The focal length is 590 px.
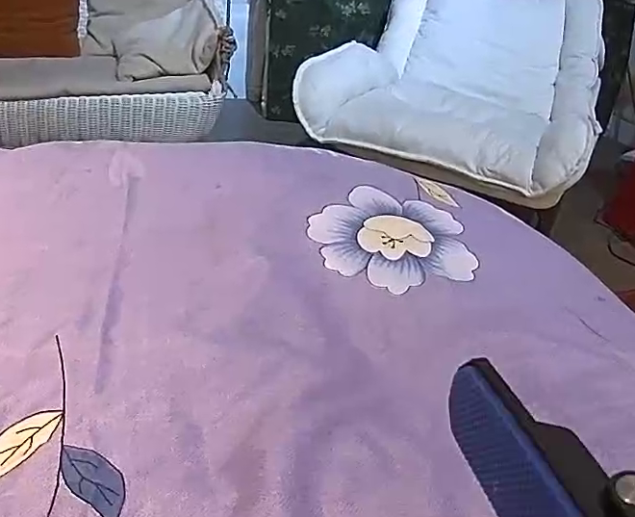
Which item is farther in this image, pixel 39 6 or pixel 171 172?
pixel 39 6

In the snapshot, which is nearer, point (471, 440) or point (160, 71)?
point (471, 440)

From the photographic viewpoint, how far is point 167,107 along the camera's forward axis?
141.1 centimetres

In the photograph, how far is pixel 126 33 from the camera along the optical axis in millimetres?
1609

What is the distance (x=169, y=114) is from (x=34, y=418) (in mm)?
1250

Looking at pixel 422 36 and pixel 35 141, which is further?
pixel 422 36

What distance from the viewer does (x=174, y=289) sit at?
1.326 feet

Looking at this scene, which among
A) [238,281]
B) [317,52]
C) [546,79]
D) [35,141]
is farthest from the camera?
[317,52]

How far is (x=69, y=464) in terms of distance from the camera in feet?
0.836

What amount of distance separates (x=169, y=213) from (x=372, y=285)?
17.8cm

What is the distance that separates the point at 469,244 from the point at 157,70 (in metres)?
1.199

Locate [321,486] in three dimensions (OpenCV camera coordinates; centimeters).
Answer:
(0.5, 10.8, 26.7)

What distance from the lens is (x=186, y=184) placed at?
0.523m

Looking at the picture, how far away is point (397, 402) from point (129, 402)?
15.0cm

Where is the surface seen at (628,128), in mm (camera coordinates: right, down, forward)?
(1688, -632, 2793)

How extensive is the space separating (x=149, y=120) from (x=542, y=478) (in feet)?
4.775

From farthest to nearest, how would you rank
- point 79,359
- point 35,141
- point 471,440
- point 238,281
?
point 35,141 → point 238,281 → point 79,359 → point 471,440

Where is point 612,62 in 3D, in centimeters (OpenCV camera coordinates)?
(157.6, -95.4, 268.9)

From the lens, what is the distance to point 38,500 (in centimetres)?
23.1

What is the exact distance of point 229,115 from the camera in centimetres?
238.3

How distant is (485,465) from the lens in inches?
4.08

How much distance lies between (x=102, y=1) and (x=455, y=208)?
1599mm

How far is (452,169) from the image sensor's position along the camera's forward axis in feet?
4.420
